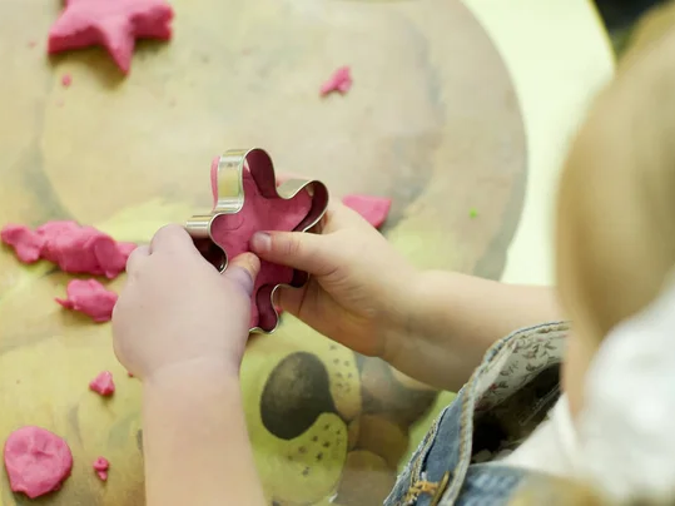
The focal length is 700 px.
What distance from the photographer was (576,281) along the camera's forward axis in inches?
8.8

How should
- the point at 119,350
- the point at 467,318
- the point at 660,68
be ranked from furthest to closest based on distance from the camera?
the point at 467,318, the point at 119,350, the point at 660,68

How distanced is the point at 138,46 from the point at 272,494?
415 mm

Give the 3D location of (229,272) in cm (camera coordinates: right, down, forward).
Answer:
(-6, 1, 41)

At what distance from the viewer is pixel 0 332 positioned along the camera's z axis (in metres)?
0.51

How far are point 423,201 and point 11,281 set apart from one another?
0.34 m

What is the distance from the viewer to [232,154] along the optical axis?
431mm

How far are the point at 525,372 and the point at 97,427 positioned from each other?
296 millimetres

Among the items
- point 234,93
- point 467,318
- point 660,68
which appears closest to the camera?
point 660,68

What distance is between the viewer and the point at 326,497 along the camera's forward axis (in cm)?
49

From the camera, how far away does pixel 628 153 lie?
20 centimetres

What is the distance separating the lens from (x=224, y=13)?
26.1 inches

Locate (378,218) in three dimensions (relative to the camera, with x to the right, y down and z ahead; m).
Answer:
(0.03, -0.03, 0.58)

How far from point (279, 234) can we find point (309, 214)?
5 centimetres

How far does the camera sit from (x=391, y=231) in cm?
59

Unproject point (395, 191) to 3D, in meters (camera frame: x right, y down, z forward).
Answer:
(0.05, -0.05, 0.60)

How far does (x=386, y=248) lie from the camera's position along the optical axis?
51 centimetres

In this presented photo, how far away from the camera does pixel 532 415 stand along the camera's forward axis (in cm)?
44

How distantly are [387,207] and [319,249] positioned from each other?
0.44 feet

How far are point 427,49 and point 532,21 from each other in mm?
120

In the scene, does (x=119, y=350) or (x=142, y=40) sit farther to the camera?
(x=142, y=40)

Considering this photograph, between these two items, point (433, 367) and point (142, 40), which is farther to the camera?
point (142, 40)
